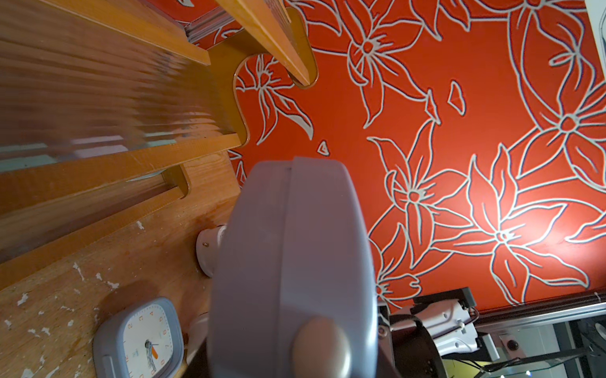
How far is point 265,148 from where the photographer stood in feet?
2.657

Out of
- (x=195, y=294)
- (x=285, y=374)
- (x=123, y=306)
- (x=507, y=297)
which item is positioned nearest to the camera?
(x=285, y=374)

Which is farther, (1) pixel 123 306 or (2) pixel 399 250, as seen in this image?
(2) pixel 399 250

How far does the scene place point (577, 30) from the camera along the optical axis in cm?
64.0

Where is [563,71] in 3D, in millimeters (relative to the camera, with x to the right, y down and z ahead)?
(615, -261, 657)

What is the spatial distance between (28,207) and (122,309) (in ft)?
0.753

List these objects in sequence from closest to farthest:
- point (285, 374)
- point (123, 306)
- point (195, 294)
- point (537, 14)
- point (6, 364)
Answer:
point (285, 374) → point (6, 364) → point (123, 306) → point (195, 294) → point (537, 14)

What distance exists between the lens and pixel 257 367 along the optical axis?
0.207 ft

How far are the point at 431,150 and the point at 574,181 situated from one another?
334 millimetres

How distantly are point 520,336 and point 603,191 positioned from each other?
1.293 feet

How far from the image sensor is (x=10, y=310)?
0.720 ft

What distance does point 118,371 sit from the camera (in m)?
0.268

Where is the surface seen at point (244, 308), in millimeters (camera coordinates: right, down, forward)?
(-15, 27, 65)

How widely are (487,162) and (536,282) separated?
0.333m

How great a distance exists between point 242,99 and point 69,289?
0.641 m

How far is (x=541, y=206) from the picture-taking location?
715mm

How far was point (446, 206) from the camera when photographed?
75.4cm

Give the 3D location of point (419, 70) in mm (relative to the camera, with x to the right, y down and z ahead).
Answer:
(303, -294, 710)

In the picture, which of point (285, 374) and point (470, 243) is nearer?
point (285, 374)

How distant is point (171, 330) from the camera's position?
0.353m

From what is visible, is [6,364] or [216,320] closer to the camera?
[216,320]

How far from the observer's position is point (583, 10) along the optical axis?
2.070 ft
